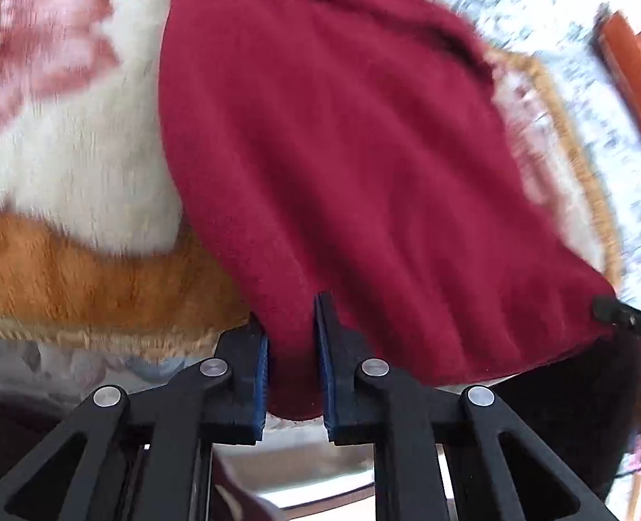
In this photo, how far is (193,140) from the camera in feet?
0.444

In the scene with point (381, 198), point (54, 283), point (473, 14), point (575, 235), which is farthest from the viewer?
point (473, 14)

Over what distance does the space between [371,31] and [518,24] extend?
1.357ft

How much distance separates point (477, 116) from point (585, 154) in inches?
12.03

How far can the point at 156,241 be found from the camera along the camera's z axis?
13.3 cm

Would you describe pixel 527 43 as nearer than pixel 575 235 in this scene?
No

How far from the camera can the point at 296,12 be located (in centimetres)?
21.8

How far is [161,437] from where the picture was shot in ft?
0.195

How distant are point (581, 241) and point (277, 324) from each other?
42.1cm

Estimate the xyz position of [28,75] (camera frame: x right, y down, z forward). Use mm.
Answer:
(-158, -97, 117)

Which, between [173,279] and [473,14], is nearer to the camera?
[173,279]

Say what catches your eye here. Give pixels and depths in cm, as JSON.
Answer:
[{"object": "floral blanket", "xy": [14, 90], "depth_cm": 11.2}]

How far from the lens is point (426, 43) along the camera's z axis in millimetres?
296

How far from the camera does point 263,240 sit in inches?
5.14

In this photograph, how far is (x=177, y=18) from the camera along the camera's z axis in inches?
6.38

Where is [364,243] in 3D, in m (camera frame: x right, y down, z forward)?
(0.021, -0.008, 0.163)

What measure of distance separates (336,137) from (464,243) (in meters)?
0.105

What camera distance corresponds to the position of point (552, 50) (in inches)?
18.44
